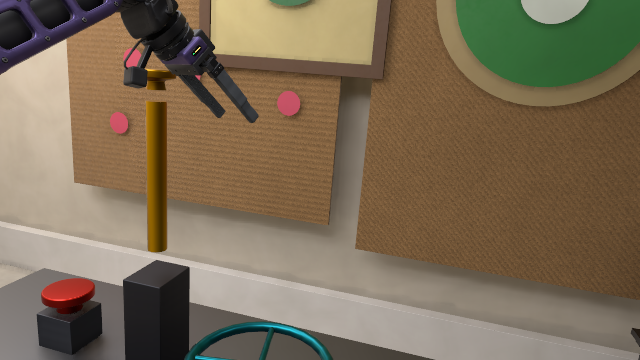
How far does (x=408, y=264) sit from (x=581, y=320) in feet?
2.876

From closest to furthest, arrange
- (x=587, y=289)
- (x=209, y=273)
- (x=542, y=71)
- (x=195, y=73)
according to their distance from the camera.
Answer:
(x=195, y=73) < (x=542, y=71) < (x=587, y=289) < (x=209, y=273)

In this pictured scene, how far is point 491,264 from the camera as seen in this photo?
6.750ft

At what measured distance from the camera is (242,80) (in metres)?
2.214

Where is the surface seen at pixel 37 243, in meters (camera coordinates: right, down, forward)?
(-1.886, 0.424, 2.915)

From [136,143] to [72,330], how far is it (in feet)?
5.579

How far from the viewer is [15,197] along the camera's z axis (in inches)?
119.98

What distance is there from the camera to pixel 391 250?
2.179 m

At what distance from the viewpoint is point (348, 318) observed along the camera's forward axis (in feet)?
7.841

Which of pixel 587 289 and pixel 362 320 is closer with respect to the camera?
pixel 587 289

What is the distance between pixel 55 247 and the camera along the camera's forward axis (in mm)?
2878

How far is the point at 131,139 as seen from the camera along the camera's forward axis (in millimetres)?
2470

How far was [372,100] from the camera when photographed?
2055 millimetres

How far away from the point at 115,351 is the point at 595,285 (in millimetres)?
1951

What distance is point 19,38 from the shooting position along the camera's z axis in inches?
17.17

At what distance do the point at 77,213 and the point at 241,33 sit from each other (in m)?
1.736

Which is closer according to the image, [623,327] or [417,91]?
[417,91]

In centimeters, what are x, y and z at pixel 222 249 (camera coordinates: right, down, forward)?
(-59.5, 42.4, 266.5)

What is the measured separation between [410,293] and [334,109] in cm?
108.7

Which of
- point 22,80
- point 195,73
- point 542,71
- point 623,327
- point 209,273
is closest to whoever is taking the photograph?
point 195,73

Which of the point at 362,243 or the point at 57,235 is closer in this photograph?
the point at 362,243

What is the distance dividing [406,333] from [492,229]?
2.413 ft

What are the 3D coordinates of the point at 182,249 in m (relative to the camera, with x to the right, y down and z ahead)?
(-0.865, 0.437, 2.747)
